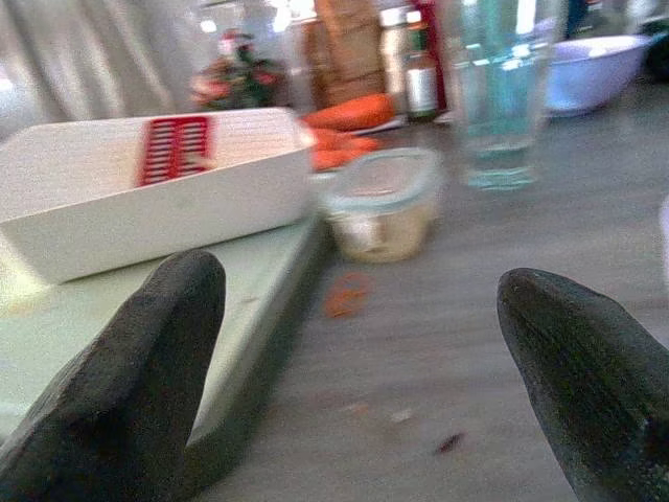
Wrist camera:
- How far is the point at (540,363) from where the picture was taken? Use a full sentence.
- From the viewpoint of this photo, the point at (540,363) is 81 millimetres away.
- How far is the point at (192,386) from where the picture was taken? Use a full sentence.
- From the viewpoint of this photo, the point at (192,386) is 78 millimetres away.
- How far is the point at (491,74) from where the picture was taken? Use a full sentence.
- From the viewpoint of this photo, the point at (491,74) is 285 millimetres away.
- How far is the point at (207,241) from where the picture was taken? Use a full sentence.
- From the viewpoint of this photo, the point at (207,241) is 271 millimetres away.
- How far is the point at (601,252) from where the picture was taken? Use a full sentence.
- From the viewpoint of this photo, the point at (601,252) is 223 millimetres away.
